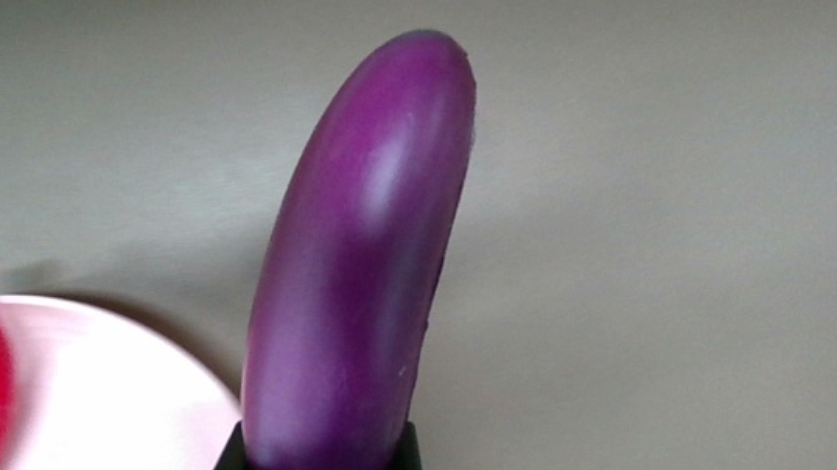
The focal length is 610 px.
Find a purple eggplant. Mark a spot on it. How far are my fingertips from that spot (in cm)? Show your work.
Where the fingertips would meet: at (323, 455), depth ~ 16.4 cm
Purple eggplant: at (361, 232), depth ~ 11.1 cm
Forward = object depth - fingertip depth = 11.1 - 16.4 = -5.3 cm
Right of the fingertips ~ 1.0 cm
Down from the fingertips ~ -6.1 cm
Total distance = sqrt(forward**2 + right**2 + down**2) = sqrt((-5.3)**2 + 1.0**2 + (-6.1)**2) = 8.1 cm
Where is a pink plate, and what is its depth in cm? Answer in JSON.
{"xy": [123, 416], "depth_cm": 23.1}
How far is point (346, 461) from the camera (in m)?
0.119
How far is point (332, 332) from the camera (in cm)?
11.4
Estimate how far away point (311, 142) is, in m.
0.124
